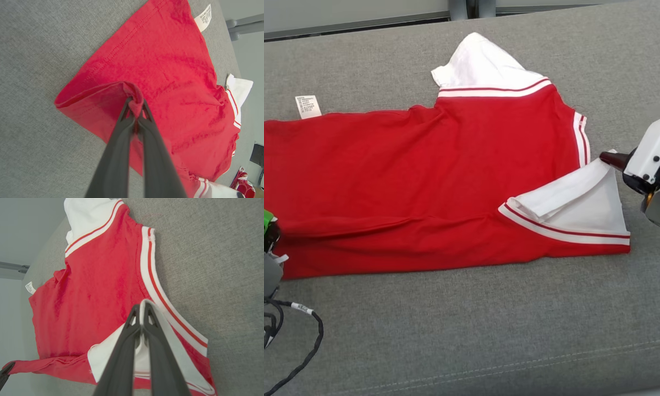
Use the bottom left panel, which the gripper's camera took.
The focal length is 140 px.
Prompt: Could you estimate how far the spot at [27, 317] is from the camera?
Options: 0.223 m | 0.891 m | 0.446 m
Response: 0.446 m

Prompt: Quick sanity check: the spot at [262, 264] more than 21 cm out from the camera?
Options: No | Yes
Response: No

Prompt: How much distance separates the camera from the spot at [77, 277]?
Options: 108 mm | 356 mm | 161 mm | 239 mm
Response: 239 mm

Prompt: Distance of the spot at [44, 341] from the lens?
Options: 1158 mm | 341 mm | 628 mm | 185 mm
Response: 341 mm

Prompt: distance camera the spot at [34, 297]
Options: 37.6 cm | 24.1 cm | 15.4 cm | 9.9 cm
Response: 37.6 cm

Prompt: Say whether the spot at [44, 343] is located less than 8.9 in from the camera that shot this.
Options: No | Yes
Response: No

